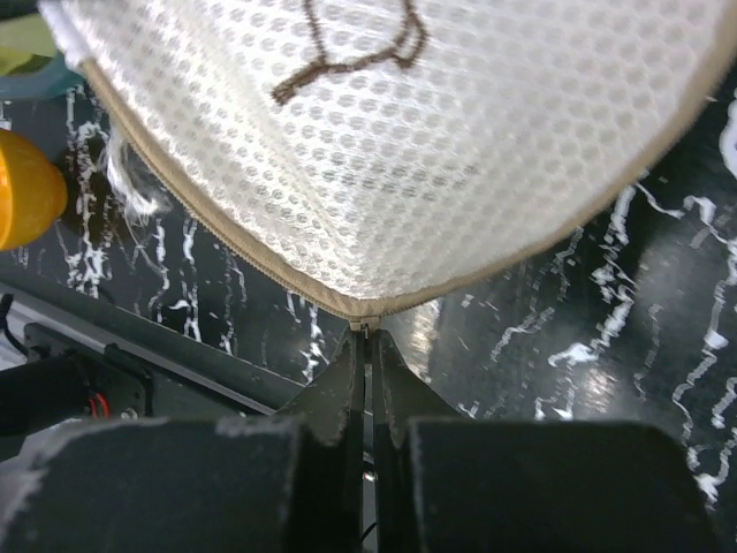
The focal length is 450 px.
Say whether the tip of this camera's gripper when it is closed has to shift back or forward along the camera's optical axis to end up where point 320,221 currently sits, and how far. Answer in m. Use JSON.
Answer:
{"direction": "back", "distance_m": 0.029}

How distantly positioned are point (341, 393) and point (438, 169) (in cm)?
6.0

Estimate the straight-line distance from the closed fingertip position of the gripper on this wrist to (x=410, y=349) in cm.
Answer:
12.7

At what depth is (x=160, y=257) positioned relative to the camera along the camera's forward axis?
36.9 cm

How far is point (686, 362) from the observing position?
206 millimetres

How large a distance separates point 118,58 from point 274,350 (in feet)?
0.794

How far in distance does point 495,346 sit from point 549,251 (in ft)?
0.193

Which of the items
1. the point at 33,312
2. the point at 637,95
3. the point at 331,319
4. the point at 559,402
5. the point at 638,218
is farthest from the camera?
the point at 33,312

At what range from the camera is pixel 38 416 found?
37.9cm

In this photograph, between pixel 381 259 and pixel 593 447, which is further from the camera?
pixel 381 259

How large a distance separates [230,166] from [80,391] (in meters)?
0.400

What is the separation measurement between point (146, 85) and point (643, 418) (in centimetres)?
24.5

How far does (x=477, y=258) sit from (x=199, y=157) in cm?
7.8

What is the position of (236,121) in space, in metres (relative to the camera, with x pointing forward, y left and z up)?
(0.112, 0.034, 0.040)

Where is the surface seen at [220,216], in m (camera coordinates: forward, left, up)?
(0.121, 0.041, 0.018)

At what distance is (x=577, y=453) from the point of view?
0.104ft

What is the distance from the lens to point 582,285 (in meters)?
0.222

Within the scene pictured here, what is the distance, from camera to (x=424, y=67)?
0.106 m

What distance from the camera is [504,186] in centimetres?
11.3

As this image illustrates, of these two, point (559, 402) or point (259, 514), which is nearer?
point (259, 514)

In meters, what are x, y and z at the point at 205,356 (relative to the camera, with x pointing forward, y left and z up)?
(0.365, 0.136, -0.061)

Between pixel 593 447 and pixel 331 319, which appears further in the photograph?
pixel 331 319

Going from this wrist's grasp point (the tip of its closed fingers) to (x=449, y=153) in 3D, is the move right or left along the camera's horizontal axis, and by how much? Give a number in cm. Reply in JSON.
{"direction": "right", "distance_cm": 2.1}

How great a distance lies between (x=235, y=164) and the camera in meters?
0.116

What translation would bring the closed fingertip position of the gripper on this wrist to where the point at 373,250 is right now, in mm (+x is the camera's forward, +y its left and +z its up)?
(-28, -2, 28)

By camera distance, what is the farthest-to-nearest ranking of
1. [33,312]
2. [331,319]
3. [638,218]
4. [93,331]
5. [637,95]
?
[33,312] > [93,331] > [331,319] > [638,218] > [637,95]

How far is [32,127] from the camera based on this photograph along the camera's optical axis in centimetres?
43.1
